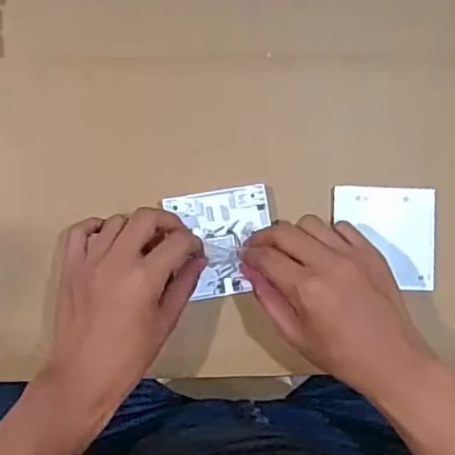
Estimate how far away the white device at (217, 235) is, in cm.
49.6
